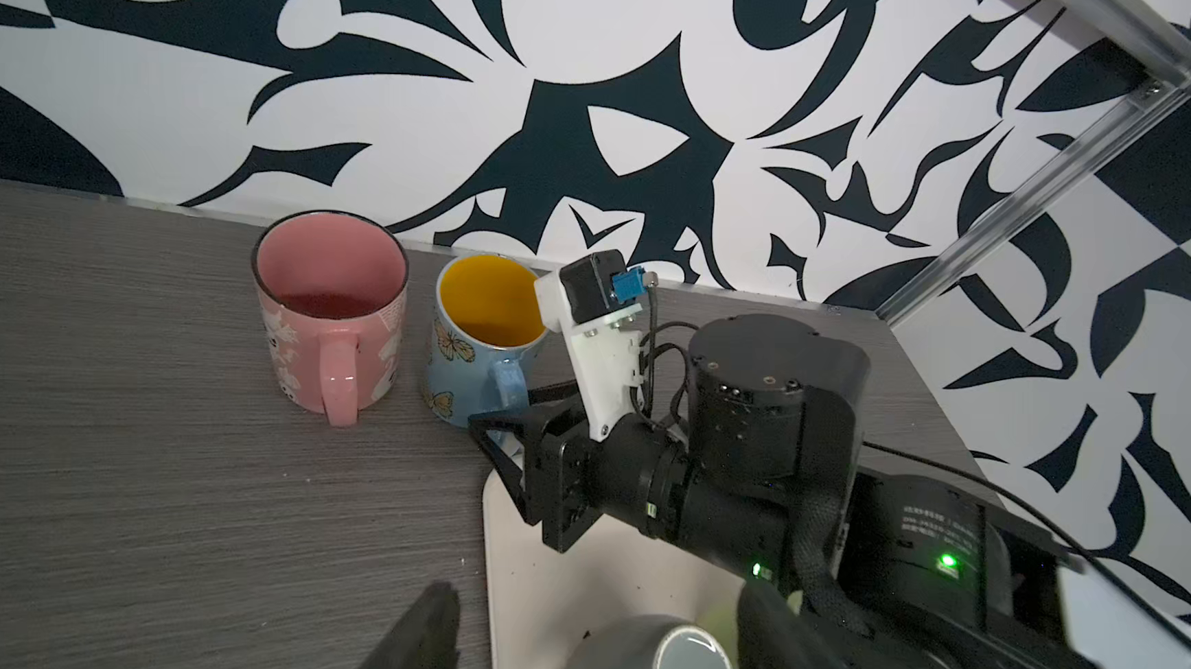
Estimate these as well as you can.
1. Is the pink mug neither left of the centre nor in the exact middle of the photo?
no
2. From the viewpoint of someone looking out from the camera, is the pink mug on their right or left?
left
